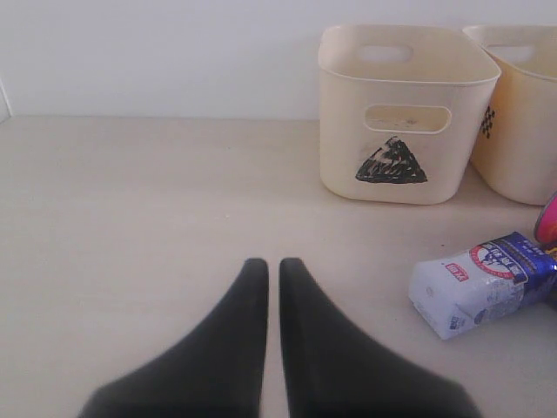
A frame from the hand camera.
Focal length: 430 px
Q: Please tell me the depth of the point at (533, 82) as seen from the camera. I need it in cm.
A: 41.5
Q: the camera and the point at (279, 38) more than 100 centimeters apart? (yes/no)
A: no
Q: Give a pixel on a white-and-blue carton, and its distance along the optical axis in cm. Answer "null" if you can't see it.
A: (478, 283), 31.9 centimeters
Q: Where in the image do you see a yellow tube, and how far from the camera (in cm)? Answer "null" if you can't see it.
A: null
